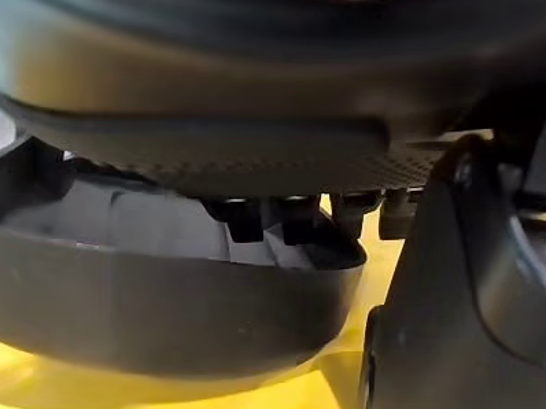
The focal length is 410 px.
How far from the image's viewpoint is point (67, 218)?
0.181 m

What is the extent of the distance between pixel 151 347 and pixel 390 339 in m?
0.064

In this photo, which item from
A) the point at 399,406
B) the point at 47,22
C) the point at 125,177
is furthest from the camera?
the point at 125,177

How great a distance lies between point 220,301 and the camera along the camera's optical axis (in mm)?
109

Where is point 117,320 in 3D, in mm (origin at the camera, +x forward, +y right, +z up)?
(108, -39, -30)

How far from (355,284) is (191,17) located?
0.298 ft

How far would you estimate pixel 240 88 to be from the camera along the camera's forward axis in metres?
0.060

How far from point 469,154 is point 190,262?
7.1cm

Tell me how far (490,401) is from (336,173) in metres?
0.048

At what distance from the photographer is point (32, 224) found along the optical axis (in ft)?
0.536

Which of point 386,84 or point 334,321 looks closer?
point 386,84

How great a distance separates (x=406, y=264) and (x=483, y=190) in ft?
0.065

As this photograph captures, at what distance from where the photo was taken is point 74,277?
10.8cm

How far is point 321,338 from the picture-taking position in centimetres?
12.0

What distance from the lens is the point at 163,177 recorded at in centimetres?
8.3

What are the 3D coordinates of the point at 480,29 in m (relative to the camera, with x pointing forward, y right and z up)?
(0.051, 0.026, 0.022)

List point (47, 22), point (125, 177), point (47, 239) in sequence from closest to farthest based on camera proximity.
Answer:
1. point (47, 22)
2. point (47, 239)
3. point (125, 177)

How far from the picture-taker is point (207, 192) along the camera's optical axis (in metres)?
0.093

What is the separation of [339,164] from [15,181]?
0.142 metres

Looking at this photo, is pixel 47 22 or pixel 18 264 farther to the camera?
pixel 18 264

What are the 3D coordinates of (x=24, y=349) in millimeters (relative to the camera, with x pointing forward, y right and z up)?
(113, -64, -38)

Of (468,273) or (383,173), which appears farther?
(383,173)

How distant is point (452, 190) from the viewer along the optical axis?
0.207 ft
